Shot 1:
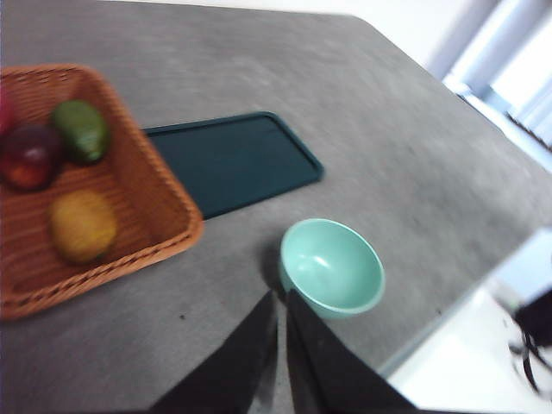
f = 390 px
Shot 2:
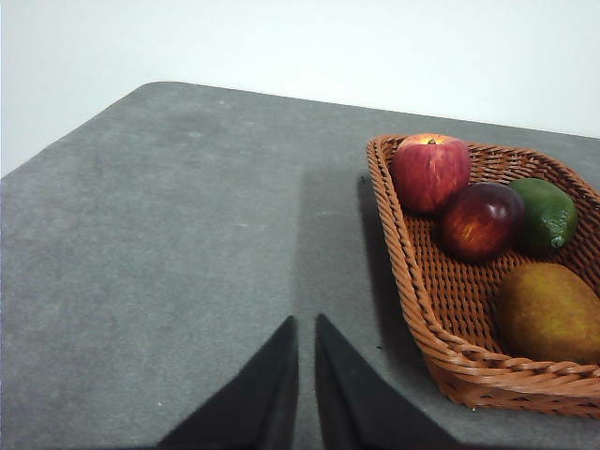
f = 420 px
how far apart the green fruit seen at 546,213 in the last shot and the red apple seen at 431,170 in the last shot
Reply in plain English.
My estimate is 94mm.
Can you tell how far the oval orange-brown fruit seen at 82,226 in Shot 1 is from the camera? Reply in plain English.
The oval orange-brown fruit seen at 82,226 in Shot 1 sits about 354mm away.
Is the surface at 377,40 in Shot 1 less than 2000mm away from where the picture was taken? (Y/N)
Y
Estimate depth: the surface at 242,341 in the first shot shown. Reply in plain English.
Its depth is about 90mm.
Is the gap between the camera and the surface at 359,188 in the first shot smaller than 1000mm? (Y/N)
Y
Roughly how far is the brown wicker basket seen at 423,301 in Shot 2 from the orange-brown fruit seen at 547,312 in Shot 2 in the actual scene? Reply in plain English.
The distance is about 84mm.
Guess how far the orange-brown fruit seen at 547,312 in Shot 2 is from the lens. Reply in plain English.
The camera is 250mm from the orange-brown fruit seen at 547,312 in Shot 2.
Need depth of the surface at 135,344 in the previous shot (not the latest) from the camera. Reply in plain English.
351mm.
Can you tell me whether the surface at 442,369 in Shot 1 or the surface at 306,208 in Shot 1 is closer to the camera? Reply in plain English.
Looks like the surface at 442,369 in Shot 1.
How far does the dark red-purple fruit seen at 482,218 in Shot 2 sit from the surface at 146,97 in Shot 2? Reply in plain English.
Estimated: 508mm.
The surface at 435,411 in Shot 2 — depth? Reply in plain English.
Approximately 236mm.
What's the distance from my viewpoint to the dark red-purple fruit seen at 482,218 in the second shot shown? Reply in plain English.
Looks like 319mm.
